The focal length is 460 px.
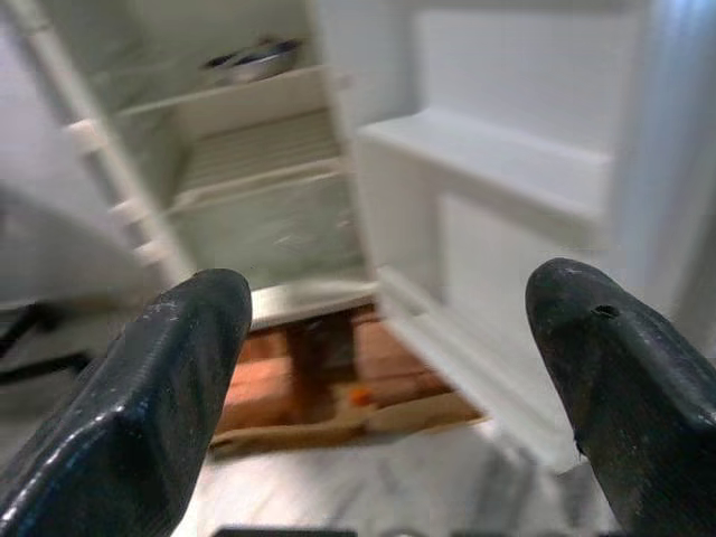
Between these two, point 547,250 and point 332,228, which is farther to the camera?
point 332,228

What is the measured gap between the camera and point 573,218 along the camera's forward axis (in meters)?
0.338

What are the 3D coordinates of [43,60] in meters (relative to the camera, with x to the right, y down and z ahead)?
(-0.385, -0.255, 0.544)

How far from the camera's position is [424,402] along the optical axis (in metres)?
0.836

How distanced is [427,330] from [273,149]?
17.65 inches

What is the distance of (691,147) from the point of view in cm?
25.3

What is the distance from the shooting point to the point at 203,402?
0.076m

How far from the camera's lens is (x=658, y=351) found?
0.210 feet

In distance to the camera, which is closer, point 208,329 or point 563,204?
point 208,329

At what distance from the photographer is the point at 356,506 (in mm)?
781

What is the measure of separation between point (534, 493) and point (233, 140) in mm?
841

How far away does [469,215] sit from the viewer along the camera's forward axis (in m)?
0.508

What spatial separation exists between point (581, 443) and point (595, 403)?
1.0 centimetres

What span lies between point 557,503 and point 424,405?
0.261 meters

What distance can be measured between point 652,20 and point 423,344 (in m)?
0.475

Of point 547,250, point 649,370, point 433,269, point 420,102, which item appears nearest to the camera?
point 649,370

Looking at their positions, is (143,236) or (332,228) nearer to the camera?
(143,236)

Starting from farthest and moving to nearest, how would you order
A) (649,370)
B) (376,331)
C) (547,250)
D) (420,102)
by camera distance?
(376,331) > (420,102) > (547,250) > (649,370)

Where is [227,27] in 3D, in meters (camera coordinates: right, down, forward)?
(-0.245, -0.448, 0.825)

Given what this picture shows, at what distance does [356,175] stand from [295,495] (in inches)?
23.20

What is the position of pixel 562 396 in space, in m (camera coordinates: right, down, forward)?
(0.040, 0.025, 0.089)

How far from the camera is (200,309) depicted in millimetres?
76

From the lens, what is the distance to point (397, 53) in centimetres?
47.5
